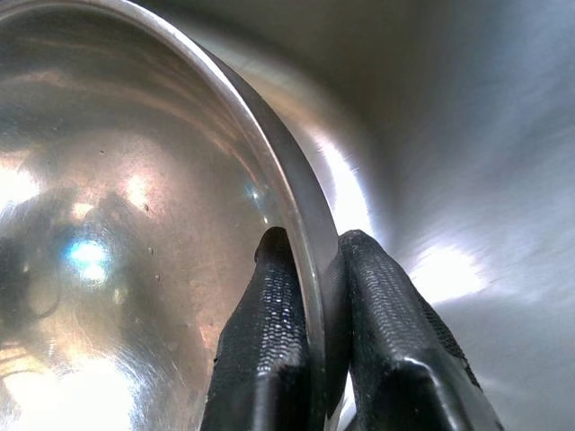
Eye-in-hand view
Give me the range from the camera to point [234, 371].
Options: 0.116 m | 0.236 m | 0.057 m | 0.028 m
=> 0.057 m
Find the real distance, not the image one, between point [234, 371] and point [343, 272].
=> 0.031 m.
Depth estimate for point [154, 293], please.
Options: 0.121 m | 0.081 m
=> 0.121 m
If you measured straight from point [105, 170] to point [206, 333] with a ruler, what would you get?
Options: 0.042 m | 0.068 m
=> 0.068 m
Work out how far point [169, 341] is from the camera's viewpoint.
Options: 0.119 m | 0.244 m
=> 0.119 m
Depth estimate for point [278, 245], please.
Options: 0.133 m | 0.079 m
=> 0.079 m
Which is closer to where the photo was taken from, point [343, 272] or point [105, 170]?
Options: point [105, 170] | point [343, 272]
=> point [343, 272]
